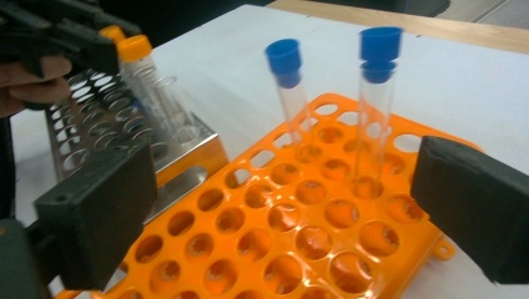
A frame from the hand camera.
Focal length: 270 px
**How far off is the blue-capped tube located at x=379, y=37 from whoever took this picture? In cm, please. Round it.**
11 centimetres

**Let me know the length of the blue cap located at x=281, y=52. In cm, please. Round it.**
2 centimetres

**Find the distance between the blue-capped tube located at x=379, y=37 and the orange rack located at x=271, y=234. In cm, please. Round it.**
11 centimetres

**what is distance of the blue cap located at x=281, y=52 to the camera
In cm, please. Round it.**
12 centimetres

